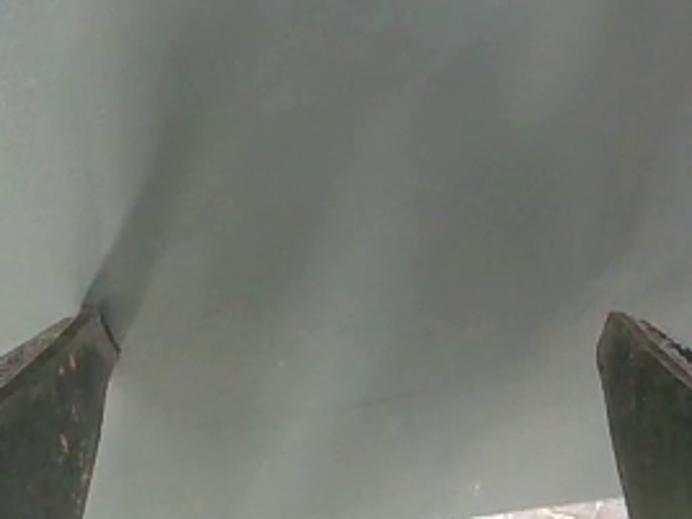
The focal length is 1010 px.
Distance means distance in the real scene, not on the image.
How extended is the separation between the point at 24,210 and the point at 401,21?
0.061m

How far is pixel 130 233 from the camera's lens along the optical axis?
0.494ft

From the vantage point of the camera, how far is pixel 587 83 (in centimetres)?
14.7

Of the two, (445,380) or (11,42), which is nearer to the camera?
(11,42)

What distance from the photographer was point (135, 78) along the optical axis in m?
0.139

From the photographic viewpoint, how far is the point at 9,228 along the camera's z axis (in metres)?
0.148

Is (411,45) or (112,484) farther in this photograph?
(112,484)

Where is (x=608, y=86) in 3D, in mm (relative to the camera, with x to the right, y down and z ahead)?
(39, -26, 148)

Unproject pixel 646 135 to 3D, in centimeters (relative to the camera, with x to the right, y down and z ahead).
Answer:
(4.6, -1.9, 15.2)

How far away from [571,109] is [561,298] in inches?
1.27

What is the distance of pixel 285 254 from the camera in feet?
0.509

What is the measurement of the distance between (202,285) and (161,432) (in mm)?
28

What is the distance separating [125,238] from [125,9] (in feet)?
0.114

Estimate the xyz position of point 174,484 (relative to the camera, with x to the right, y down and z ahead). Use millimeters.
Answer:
(-29, 38, 174)

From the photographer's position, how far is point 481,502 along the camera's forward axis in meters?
0.184

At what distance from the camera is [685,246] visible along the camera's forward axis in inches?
6.36

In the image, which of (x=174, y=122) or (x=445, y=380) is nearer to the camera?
(x=174, y=122)

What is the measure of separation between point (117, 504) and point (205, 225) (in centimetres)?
5.5

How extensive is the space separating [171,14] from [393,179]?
40mm

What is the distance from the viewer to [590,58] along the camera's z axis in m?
0.145

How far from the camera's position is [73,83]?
0.139 m
